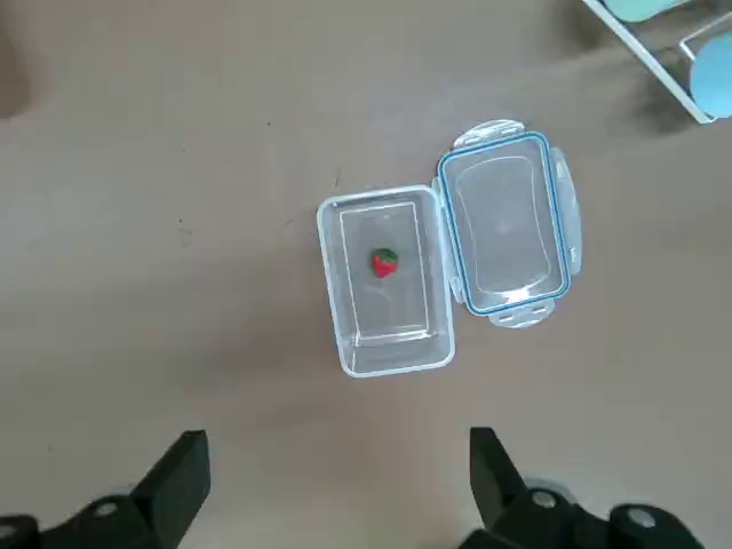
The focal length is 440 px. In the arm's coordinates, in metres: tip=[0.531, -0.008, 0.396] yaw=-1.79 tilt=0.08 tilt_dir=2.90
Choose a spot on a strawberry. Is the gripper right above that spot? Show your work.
Strawberry: pixel (384, 262)
Going straight down, the gripper lands at: (361, 258)
Offset right in the image: about 0.027 m
Offset up in the image: about -0.003 m
Image right, in the arm's axes = (cos(yaw), sin(yaw)) = (cos(-1.79), sin(-1.79)) = (-0.217, -0.976)
Image up, in the arm's axes = (-sin(yaw), cos(yaw)) = (0.976, -0.217)
Move = offset right * image right + offset up * image up = 0.027 * (-0.217, -0.976) + (-0.003) * (0.976, -0.217) = (-0.009, -0.026) m
Target = tip + move = (0.531, -0.008) + (-0.009, -0.026) = (0.522, -0.034) m
Distance to move = sqrt((-0.009)^2 + (-0.026)^2) = 0.028 m
Lined up (within 0.02 m)? 0.028 >= 0.02, so no
